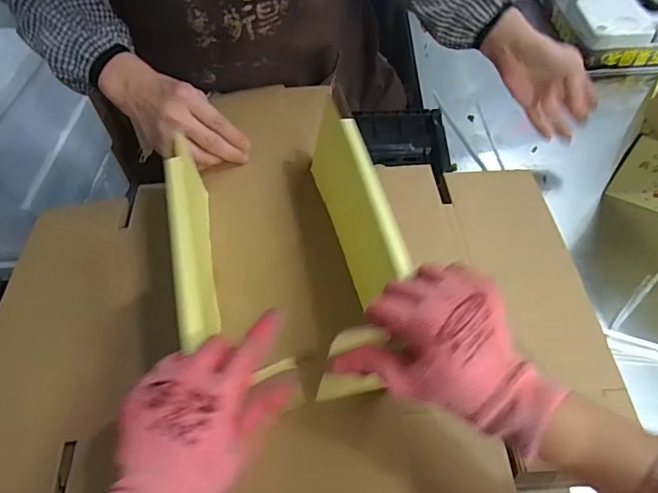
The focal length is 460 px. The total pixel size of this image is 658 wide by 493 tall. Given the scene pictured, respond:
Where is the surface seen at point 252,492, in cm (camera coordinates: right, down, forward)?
(-5.8, 18.5, 34.6)

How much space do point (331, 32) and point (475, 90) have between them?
30.0 cm

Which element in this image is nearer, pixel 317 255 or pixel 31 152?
pixel 317 255

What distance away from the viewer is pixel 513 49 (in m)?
0.555

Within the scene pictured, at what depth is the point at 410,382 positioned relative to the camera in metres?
0.281

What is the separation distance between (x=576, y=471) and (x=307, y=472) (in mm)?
191

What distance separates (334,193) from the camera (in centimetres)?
48.9

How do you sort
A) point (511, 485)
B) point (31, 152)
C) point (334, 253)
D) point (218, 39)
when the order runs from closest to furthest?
point (511, 485) < point (334, 253) < point (218, 39) < point (31, 152)

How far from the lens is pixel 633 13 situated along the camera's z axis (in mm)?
762

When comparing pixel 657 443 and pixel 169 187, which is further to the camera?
pixel 169 187

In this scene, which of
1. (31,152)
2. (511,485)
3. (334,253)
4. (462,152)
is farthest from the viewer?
(31,152)

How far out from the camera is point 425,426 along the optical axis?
0.365 metres

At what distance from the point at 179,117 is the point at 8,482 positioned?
0.359 metres

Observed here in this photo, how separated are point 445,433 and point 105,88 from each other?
50.0cm

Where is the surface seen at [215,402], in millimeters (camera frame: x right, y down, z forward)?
(-64, 88, 259)

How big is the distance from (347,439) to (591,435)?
178mm

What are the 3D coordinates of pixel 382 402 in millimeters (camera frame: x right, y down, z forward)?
(43, 126, 370)

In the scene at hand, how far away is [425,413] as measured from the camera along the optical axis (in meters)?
0.372

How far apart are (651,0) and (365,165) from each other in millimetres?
713

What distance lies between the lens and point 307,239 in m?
0.482

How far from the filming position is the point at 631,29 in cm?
73.7

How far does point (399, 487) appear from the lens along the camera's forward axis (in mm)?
339

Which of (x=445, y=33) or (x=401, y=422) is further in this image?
(x=445, y=33)
